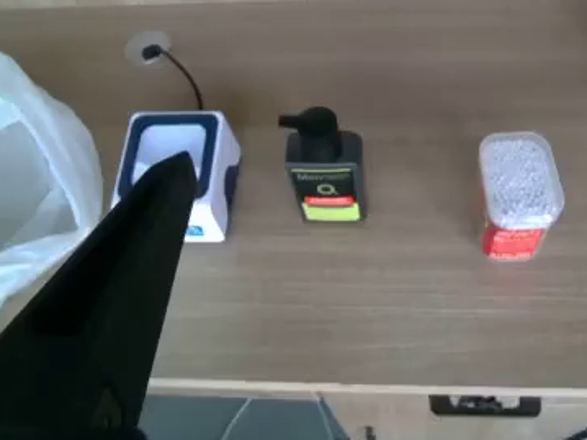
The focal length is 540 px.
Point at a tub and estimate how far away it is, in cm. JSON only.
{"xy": [519, 193], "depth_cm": 43.4}
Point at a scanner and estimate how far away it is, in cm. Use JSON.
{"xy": [213, 202], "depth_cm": 46.8}
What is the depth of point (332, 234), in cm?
51.1
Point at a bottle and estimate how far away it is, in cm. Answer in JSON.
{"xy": [326, 170], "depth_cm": 42.5}
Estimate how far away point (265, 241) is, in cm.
51.1
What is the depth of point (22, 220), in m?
0.53
